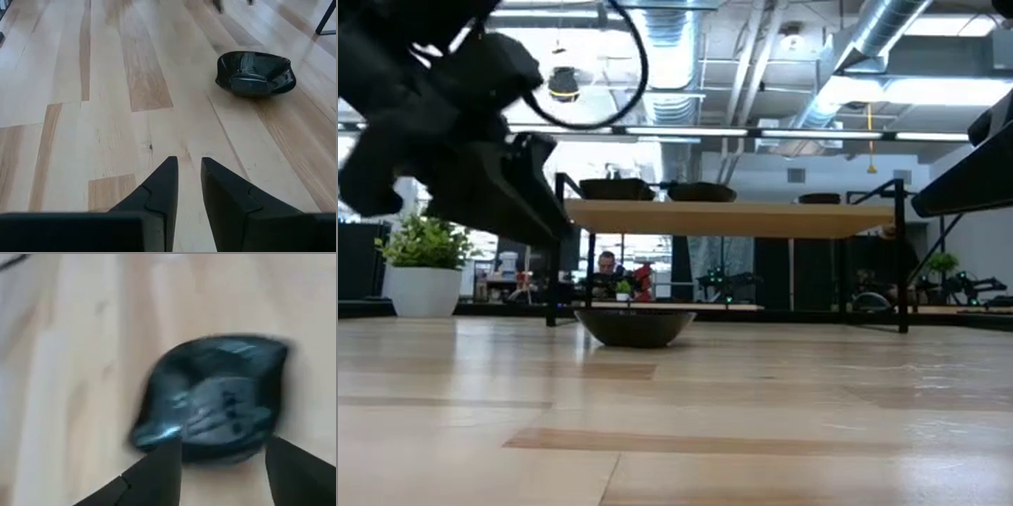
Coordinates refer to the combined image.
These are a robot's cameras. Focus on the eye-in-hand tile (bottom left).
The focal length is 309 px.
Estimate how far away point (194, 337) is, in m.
0.240
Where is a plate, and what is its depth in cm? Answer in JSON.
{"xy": [210, 397], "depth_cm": 17.9}
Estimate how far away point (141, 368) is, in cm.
24.3
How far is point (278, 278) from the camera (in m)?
0.241
